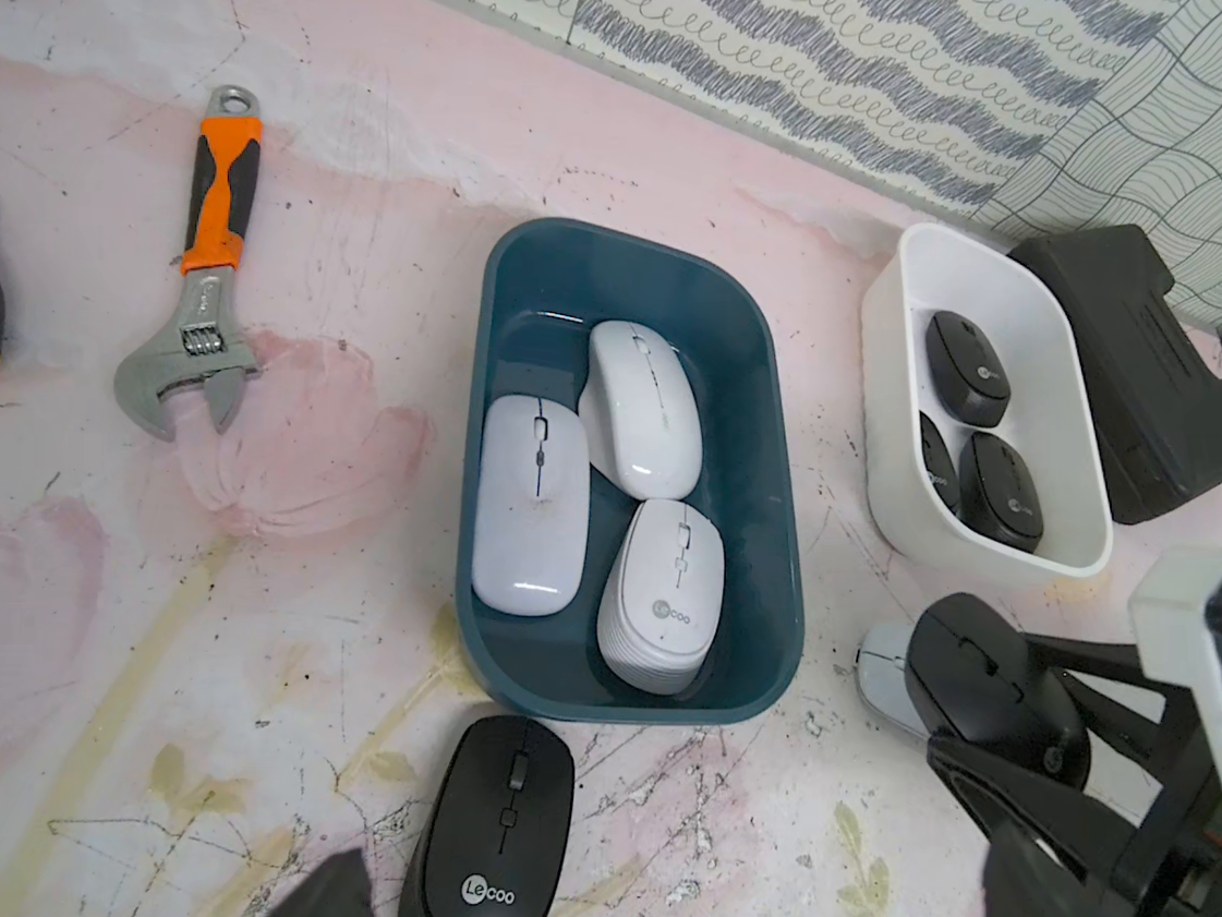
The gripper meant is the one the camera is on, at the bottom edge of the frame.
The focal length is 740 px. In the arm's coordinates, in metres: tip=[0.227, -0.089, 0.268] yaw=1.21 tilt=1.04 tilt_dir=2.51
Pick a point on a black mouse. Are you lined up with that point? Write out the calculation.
Black mouse: pixel (482, 879)
Where the gripper would land if it went straight down: (431, 915)
Error right in the picture ≈ 0.017 m
Error up in the picture ≈ 0.011 m
Picture right, in the arm's axes = (cos(yaw), sin(yaw)) = (cos(1.21), sin(1.21)) = (0.353, 0.936)
Picture up, in the arm's axes = (-sin(yaw), cos(yaw)) = (-0.936, 0.353)
Move = error right · picture right + error up · picture up = 0.017 · (0.353, 0.936) + 0.011 · (-0.936, 0.353) = (-0.004, 0.020) m
Target = tip + move = (0.227, -0.089) + (-0.004, 0.020) = (0.223, -0.069) m
Length of the move = √((-0.004)² + 0.020²) = 0.02040 m
Lined up (within 0.02 m)? 0.02040 ≥ 0.02, so no
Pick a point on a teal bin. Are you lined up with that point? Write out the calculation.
Teal bin: pixel (569, 274)
Where the gripper would land if it went straight down: (431, 915)
Error right in the picture ≈ 0.027 m
Error up in the picture ≈ 0.298 m
Picture right, in the arm's axes = (cos(yaw), sin(yaw)) = (cos(1.21), sin(1.21)) = (0.353, 0.936)
Picture up, in the arm's axes = (-sin(yaw), cos(yaw)) = (-0.936, 0.353)
Move = error right · picture right + error up · picture up = 0.027 · (0.353, 0.936) + 0.298 · (-0.936, 0.353) = (-0.269, 0.130) m
Target = tip + move = (0.227, -0.089) + (-0.269, 0.130) = (-0.042, 0.041) m
Length of the move = √((-0.269)² + 0.130²) = 0.299 m
Lined up (within 0.02 m)? 0.299 ≥ 0.02, so no
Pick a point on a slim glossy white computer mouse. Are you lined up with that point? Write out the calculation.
Slim glossy white computer mouse: pixel (656, 619)
Where the gripper would land if it went straight down: (431, 915)
Error right in the picture ≈ 0.087 m
Error up in the picture ≈ 0.118 m
Picture right, in the arm's axes = (cos(yaw), sin(yaw)) = (cos(1.21), sin(1.21)) = (0.353, 0.936)
Picture up, in the arm's axes = (-sin(yaw), cos(yaw)) = (-0.936, 0.353)
Move = error right · picture right + error up · picture up = 0.087 · (0.353, 0.936) + 0.118 · (-0.936, 0.353) = (-0.080, 0.123) m
Target = tip + move = (0.227, -0.089) + (-0.080, 0.123) = (0.147, 0.034) m
Length of the move = √((-0.080)² + 0.123²) = 0.147 m
Lined up (within 0.02 m)? 0.147 ≥ 0.02, so no
